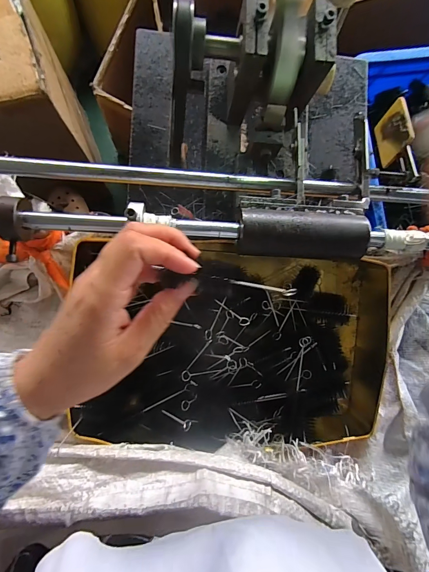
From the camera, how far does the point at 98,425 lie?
1.112 ft

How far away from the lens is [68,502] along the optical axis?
28.6 centimetres

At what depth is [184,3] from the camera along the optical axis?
11.06 inches

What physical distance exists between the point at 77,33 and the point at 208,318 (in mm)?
1004

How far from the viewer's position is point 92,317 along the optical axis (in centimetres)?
16.1

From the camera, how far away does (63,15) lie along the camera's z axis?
2.545ft

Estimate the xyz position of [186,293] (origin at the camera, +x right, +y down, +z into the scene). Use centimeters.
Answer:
(-1.7, 0.5, 19.3)

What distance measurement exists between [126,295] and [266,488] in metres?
0.230

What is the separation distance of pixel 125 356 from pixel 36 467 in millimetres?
96

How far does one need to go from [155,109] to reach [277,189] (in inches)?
8.46

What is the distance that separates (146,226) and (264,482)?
0.251 meters

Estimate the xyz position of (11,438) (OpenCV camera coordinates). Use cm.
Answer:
(-11.2, 8.4, 17.5)

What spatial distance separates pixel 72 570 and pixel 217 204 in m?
0.344

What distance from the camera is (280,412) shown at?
1.160 feet

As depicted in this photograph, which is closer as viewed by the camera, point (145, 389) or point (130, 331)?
point (130, 331)

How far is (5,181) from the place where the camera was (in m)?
0.310

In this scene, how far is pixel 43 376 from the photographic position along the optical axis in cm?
17.4

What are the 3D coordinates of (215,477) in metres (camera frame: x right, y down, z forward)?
(0.001, 0.169, 0.281)

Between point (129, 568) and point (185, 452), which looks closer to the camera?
point (129, 568)

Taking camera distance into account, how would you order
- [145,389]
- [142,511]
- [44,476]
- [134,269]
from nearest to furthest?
[134,269] → [142,511] → [44,476] → [145,389]

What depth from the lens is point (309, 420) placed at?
0.355m

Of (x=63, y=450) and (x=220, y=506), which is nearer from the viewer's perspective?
(x=220, y=506)

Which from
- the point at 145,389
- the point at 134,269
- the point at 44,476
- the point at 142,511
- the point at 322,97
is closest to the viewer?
the point at 134,269
